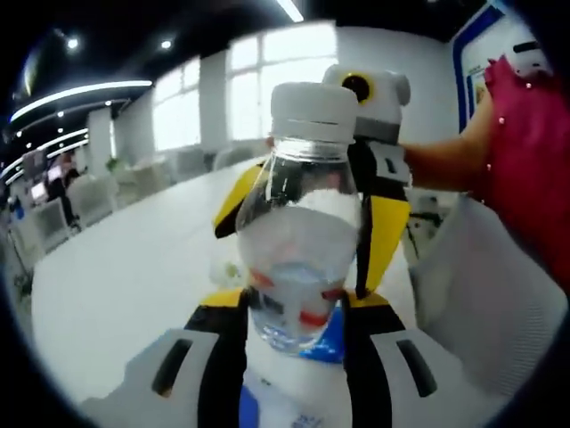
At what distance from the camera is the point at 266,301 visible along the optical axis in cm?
7.9

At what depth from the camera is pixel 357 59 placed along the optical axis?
1.726 meters

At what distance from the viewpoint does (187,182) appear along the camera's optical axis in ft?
3.545

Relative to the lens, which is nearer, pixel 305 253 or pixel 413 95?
pixel 305 253

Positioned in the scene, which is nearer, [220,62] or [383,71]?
[383,71]

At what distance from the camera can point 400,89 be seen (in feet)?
0.389

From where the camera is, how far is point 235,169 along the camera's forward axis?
136.9 centimetres

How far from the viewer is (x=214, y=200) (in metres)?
0.746

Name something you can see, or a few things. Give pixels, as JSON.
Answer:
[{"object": "white worktop", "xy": [134, 285]}, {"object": "white cap", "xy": [313, 111]}]

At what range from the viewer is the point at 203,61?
7.626 ft

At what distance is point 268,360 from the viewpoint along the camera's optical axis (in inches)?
7.37

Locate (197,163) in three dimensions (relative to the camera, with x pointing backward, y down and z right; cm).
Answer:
(-239.4, -64.7, -135.2)

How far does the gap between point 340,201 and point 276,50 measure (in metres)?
3.004

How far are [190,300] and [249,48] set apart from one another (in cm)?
323.3

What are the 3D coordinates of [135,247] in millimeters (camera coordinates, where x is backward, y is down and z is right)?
(-403, 111, -457)

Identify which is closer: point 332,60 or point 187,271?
point 187,271

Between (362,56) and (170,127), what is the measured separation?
3668mm

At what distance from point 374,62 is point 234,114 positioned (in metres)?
2.157
